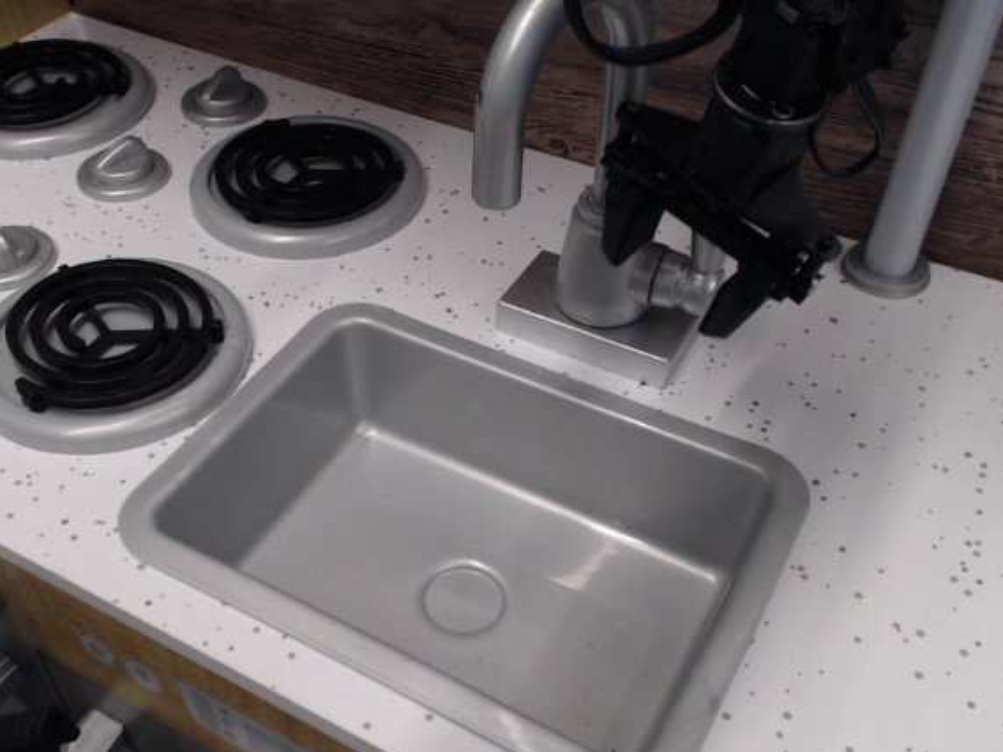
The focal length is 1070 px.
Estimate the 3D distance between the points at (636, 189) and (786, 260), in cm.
6.5
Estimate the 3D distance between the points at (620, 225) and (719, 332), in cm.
6.0
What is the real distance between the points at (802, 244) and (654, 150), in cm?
6.7
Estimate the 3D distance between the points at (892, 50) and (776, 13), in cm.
4.8
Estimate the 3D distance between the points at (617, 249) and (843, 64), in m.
0.13
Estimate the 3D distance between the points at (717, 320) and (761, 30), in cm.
12.3
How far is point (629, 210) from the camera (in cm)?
43.4
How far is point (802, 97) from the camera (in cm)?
36.1
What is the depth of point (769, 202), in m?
0.40
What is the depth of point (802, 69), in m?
0.34
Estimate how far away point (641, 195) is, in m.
0.43
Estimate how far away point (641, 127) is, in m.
0.41
